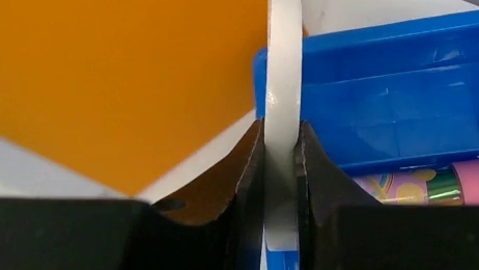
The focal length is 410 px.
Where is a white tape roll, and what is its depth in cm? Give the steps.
Location: (283, 58)
Edges: (266, 112), (299, 113)
Span in the image = sqrt((299 - 266)^2 + (113 - 112)^2) = 33 px
Actual span: about 1.0 cm
Distance = focal length * actual span / span in the image = 410 * 1.0 / 33 = 12.4 cm
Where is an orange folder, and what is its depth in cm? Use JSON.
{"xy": [93, 7], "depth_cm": 23.7}
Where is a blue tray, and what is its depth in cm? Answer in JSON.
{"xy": [425, 91], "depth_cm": 34.8}
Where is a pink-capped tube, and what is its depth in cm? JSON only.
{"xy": [468, 184], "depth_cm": 28.4}
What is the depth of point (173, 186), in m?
0.368
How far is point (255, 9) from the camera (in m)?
0.297
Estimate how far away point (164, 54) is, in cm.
28.3
